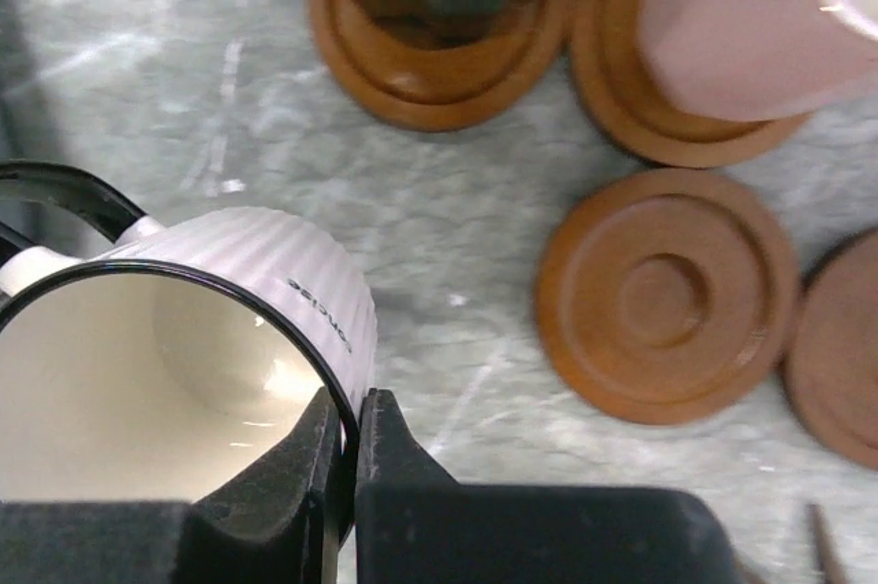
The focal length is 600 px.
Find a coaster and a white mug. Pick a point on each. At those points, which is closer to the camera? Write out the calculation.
Coaster: at (668, 277), depth ≈ 25.4 cm
White mug: at (159, 350), depth ≈ 18.2 cm
Depths: 18.2 < 25.4
Closer to the camera: white mug
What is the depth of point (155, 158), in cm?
26.6
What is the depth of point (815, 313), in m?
0.249
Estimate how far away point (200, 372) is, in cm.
18.8
